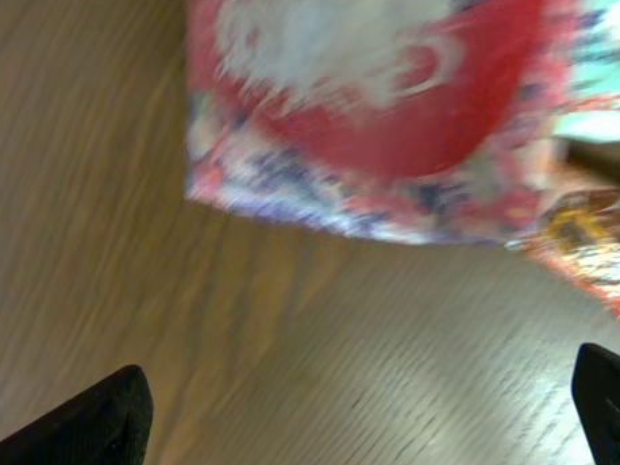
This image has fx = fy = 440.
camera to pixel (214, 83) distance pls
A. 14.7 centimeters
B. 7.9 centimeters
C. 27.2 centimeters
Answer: A
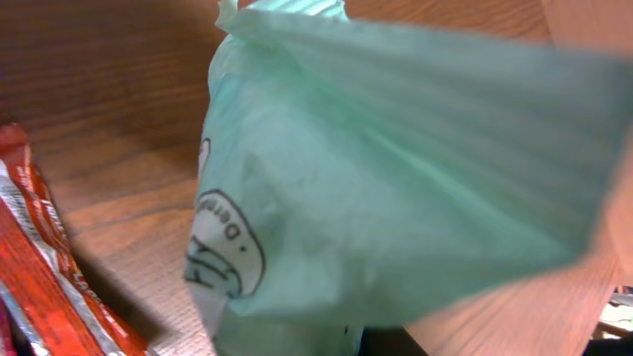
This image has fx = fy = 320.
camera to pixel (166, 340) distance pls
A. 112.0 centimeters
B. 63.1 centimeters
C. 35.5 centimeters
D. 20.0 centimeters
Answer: D
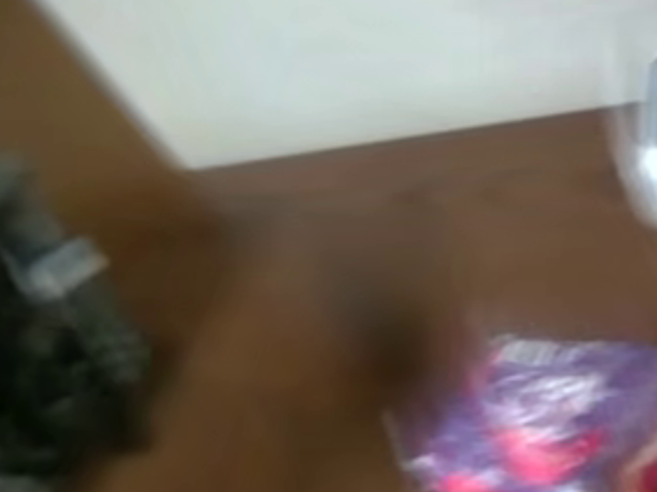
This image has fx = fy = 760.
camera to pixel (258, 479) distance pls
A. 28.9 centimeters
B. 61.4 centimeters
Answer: B
